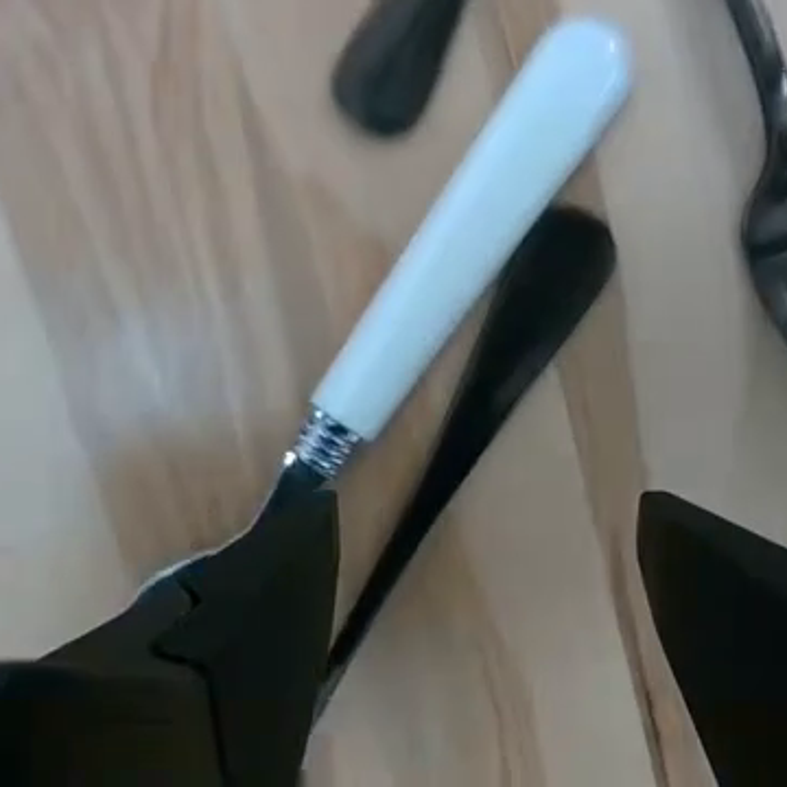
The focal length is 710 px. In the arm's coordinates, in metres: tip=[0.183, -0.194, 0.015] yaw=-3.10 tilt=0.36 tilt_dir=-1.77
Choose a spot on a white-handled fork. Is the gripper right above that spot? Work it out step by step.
White-handled fork: at (462, 241)
Going straight down, the gripper lands at: (470, 504)
Error right in the image ≈ -0.002 m
Error up in the image ≈ 0.047 m
Image right, in the arm's axes = (cos(yaw), sin(yaw)) = (cos(-3.10), sin(-3.10)) = (-0.999, -0.042)
Image up, in the arm's axes = (-sin(yaw), cos(yaw)) = (0.042, -0.999)
Move = error right × image right + error up × image up = -0.002 × (-0.999, -0.042) + 0.047 × (0.042, -0.999) = (0.004, -0.047) m
New position = tip + move = (0.183, -0.194) + (0.004, -0.047) = (0.187, -0.241) m
Length of the move = √(0.004² + (-0.047)²) = 0.047 m
Lined up (within 0.02 m)? 0.047 ≥ 0.02, so no
